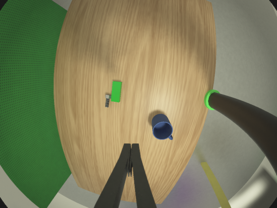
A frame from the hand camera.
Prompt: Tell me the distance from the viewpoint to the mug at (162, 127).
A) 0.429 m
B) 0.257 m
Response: A

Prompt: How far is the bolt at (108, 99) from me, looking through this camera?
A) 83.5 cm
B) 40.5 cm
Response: B

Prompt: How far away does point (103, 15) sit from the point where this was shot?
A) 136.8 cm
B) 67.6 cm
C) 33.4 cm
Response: C

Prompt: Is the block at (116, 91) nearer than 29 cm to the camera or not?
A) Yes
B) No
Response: B

